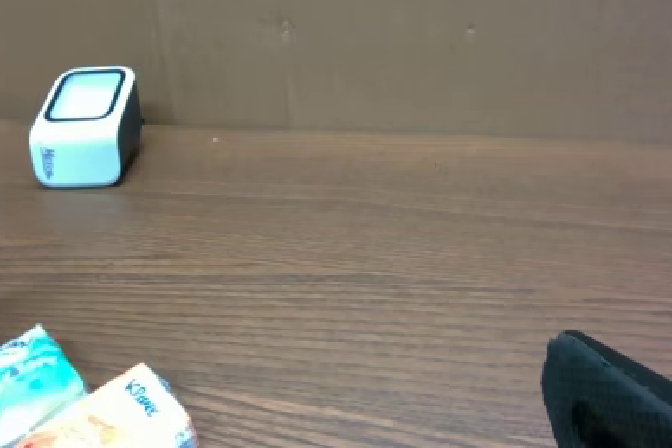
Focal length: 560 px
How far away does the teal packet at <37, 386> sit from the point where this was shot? 291 millimetres
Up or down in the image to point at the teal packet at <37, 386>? down
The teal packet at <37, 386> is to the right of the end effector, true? no
